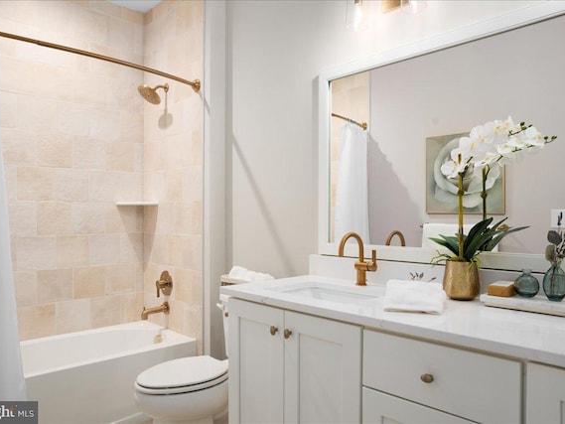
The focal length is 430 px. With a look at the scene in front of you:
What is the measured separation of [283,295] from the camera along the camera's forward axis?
1559 mm

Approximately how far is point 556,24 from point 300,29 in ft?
3.86

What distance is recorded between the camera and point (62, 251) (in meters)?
2.78

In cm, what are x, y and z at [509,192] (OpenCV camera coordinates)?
(79, -7, 147)

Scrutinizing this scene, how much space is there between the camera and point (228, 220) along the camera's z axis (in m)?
2.60

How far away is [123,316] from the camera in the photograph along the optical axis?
3.08m

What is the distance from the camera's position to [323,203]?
6.75 feet

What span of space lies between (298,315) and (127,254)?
203 centimetres

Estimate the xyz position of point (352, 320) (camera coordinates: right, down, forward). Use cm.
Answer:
(21, 32, 126)

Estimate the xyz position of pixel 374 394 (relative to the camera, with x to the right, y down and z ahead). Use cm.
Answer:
(26, 52, 121)

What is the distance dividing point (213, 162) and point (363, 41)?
1128mm

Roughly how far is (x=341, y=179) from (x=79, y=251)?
1.89 metres

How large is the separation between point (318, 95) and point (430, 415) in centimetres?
149

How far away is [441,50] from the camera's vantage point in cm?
164

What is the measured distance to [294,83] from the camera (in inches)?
86.9

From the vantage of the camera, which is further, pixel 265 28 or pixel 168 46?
pixel 168 46

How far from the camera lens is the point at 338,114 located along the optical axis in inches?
78.9

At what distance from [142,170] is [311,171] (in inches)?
62.9

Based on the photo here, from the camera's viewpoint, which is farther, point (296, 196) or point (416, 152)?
point (296, 196)

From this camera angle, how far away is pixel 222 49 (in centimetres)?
260

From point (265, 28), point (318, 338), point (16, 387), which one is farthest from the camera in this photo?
point (265, 28)

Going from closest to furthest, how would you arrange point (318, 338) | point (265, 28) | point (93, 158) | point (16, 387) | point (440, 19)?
1. point (318, 338)
2. point (440, 19)
3. point (16, 387)
4. point (265, 28)
5. point (93, 158)

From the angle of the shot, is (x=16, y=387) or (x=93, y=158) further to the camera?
(x=93, y=158)
